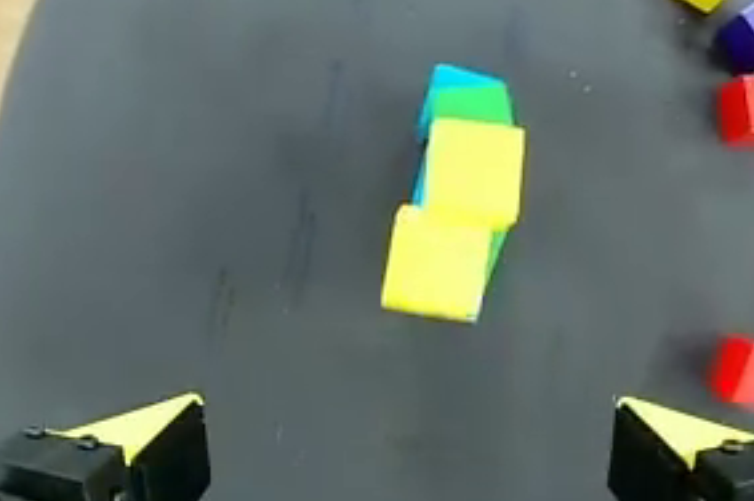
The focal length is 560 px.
which is nearer, the small yellow cube located at [472, 177] or the red cube located at [750, 374] The small yellow cube.
width check, the small yellow cube located at [472, 177] vs 70 millimeters: is it wider No.
